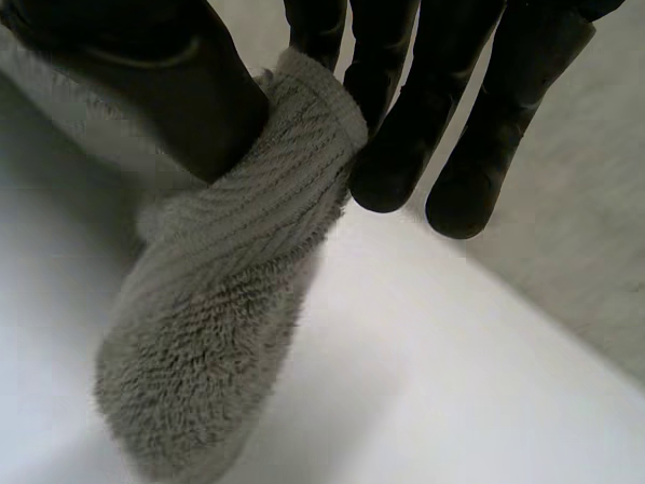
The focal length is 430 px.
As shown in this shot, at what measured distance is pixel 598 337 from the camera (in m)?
0.588

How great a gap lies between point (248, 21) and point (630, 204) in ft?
2.321

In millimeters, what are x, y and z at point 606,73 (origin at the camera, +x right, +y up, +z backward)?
(363, 215, -534)

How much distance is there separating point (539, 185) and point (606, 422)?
30.7 centimetres

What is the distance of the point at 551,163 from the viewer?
1.910ft

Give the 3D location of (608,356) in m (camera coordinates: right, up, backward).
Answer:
(0.397, -0.159, -0.584)

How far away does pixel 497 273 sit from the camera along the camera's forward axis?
0.640 m

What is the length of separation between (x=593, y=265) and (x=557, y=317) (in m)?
0.090

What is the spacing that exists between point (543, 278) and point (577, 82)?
271 mm

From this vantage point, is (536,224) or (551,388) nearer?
(551,388)

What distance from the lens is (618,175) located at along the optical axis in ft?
1.790

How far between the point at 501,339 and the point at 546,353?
0.075m

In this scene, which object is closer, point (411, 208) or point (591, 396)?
point (591, 396)

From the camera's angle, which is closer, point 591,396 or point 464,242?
point 591,396

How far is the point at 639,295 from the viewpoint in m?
0.555

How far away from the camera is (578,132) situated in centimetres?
56.0

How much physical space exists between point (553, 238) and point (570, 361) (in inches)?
6.70

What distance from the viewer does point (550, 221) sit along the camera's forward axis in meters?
0.594

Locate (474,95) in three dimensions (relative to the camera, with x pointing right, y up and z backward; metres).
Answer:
(0.222, 0.215, -0.615)

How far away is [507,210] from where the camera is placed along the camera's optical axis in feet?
2.039

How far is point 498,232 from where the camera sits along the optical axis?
2.074 ft
